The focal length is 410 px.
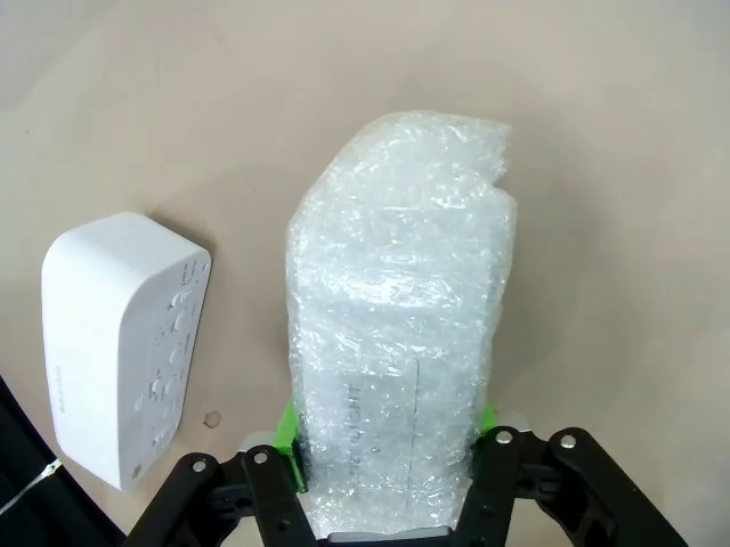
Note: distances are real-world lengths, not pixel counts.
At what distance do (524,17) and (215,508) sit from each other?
0.20 m

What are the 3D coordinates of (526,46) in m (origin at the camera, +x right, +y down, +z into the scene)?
(0.065, -0.092, 0.138)

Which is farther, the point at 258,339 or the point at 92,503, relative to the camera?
the point at 92,503

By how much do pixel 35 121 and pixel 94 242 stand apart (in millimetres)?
134

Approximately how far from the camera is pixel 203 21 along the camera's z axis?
155mm

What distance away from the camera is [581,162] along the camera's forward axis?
149mm

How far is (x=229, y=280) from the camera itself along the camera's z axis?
193 millimetres

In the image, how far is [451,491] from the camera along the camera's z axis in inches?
4.36

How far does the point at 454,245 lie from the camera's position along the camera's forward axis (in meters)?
0.09

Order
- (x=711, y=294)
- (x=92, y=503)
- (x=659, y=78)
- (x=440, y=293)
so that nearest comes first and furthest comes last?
(x=440, y=293), (x=659, y=78), (x=711, y=294), (x=92, y=503)

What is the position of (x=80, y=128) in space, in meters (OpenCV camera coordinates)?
(-0.158, -0.083, 0.182)

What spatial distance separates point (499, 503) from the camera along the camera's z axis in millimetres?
77

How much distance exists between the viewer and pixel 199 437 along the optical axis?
0.767 feet

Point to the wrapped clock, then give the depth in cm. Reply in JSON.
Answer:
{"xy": [399, 320], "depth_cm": 9.7}

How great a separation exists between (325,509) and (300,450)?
0.078ft

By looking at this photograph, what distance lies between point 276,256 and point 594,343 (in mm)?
154

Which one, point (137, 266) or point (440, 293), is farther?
point (137, 266)

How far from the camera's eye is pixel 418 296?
0.311 ft
